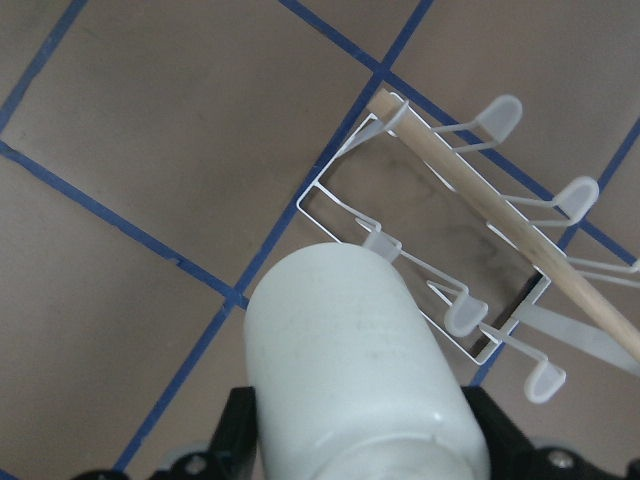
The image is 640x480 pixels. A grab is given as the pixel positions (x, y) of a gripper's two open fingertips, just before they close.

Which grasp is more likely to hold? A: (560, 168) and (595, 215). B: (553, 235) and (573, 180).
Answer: A

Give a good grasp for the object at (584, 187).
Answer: [[556, 176], [588, 216]]

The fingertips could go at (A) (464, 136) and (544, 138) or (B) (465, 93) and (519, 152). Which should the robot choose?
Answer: B

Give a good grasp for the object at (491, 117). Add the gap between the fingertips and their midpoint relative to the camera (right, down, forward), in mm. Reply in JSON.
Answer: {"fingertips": [[478, 97], [516, 140]], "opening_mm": 53, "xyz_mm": [158, -109, 420]}

